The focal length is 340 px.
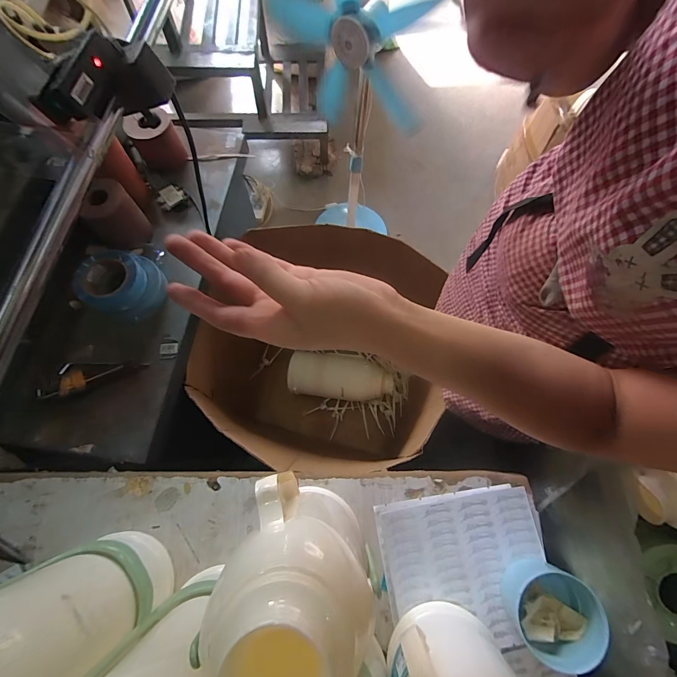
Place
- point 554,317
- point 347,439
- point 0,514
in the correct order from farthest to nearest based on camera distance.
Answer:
point 347,439
point 0,514
point 554,317

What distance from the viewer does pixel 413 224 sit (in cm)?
154.9

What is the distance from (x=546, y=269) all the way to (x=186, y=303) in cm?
38.3

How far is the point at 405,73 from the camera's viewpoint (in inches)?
69.09

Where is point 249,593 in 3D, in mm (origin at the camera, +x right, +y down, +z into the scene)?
(-65, 188, 250)

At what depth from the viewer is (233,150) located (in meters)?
0.852

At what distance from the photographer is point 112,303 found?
2.177ft

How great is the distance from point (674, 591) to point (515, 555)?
12.63 inches

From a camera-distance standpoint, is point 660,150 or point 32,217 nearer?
point 660,150

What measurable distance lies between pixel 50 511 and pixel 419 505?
593 mm

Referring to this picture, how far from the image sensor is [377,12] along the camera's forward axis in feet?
2.385

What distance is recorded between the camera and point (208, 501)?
0.558 m

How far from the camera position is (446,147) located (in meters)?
1.670

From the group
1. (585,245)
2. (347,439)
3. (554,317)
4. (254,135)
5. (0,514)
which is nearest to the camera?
(585,245)

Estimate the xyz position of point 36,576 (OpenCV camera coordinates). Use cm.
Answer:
(-34.5, 27.3, 38.8)

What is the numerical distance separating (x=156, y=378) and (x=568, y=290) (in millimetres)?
681

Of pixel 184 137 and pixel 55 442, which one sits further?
pixel 184 137

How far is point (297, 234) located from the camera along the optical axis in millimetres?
841

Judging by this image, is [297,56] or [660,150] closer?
[660,150]

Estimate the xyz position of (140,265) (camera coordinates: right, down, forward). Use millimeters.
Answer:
(-404, -148, 693)

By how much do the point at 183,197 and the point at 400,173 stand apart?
3.704 feet

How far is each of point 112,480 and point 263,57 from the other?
186.4 cm

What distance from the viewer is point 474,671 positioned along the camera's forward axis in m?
0.373
